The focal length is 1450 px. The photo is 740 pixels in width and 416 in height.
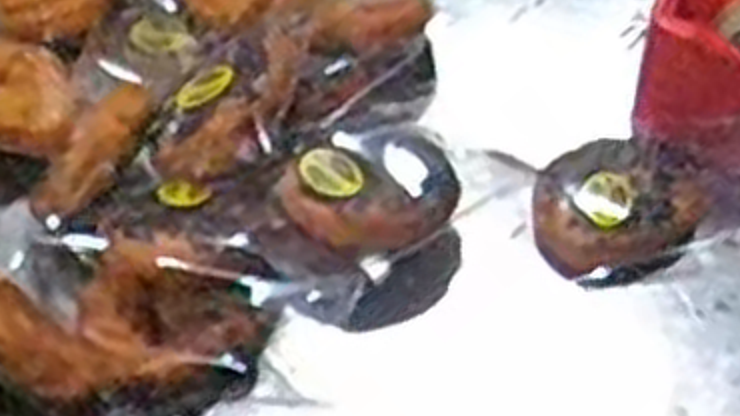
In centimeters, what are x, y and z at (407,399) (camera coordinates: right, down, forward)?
(2.1, 10.9, 82.5)

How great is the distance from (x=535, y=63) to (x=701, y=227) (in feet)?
0.621

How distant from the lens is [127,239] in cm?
84.3

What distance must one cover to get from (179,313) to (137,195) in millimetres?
81

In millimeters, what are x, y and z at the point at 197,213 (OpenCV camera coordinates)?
(-100, 3, 846)

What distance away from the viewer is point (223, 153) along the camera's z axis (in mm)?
858

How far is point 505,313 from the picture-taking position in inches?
33.79

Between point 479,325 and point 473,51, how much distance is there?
231 millimetres

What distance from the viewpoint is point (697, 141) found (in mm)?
878

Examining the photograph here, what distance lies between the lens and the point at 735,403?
0.802m

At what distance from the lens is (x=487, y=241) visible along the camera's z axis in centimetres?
87.4

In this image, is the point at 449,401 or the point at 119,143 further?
the point at 119,143

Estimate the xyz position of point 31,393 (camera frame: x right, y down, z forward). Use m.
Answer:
(-0.186, 0.102, 0.811)

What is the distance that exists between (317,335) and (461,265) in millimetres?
94

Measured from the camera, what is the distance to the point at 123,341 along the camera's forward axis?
84.2cm

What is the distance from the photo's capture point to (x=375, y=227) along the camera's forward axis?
0.840m

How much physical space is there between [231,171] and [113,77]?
15.9cm

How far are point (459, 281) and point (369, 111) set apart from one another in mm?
121

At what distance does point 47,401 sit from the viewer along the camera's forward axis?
81.5 cm
